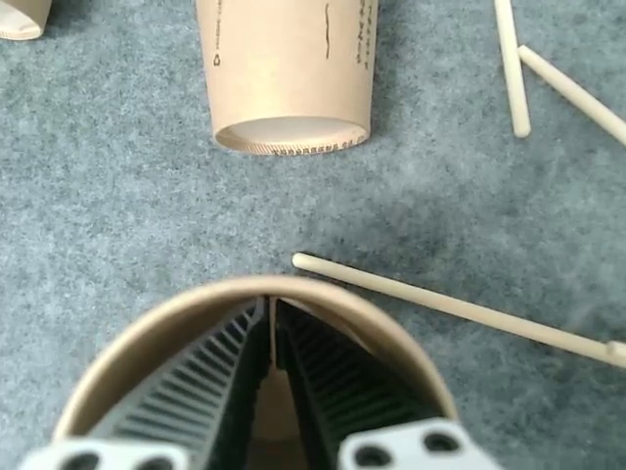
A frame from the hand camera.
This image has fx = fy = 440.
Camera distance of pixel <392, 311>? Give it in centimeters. 15.1 centimeters from the camera.
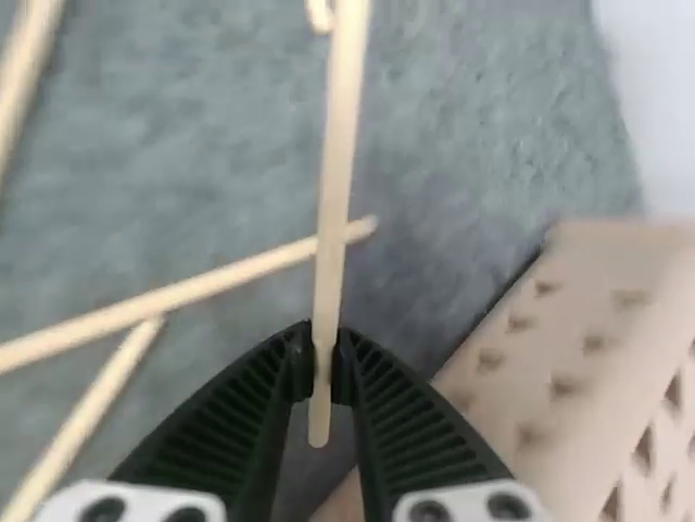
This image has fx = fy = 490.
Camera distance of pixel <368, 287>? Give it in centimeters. 16.4 centimeters from the camera.
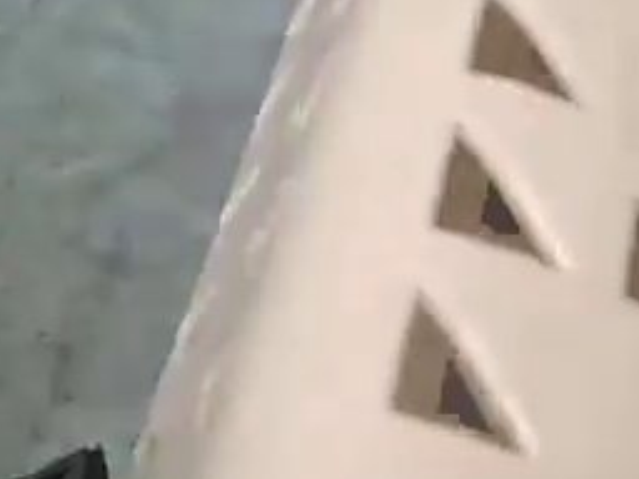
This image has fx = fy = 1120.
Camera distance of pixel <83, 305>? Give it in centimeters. 22.1 centimeters from the camera.
